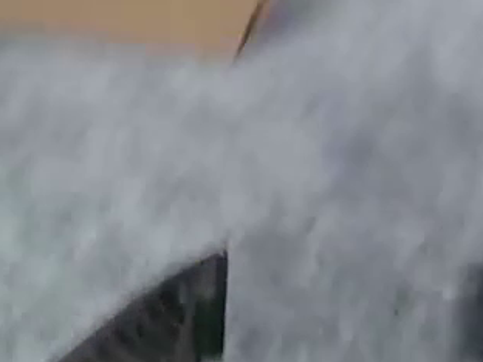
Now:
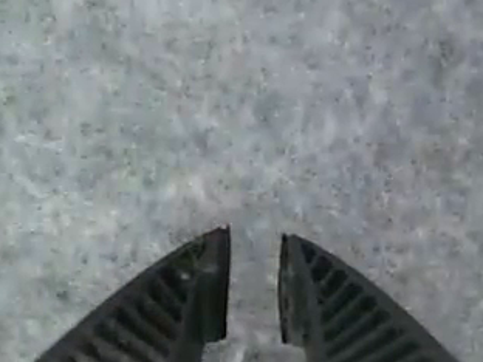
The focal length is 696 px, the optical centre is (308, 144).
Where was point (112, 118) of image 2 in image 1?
hidden
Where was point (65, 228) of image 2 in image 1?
out of view
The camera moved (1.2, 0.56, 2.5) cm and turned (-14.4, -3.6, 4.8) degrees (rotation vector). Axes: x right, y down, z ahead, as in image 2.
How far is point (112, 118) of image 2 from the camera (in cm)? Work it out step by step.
Same point in image 1: hidden, so can't triangulate
Depth ≈ 13.8 cm
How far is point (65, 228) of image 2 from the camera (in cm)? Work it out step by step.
Same point in image 1: out of view, so can't triangulate
Depth ≈ 13.5 cm
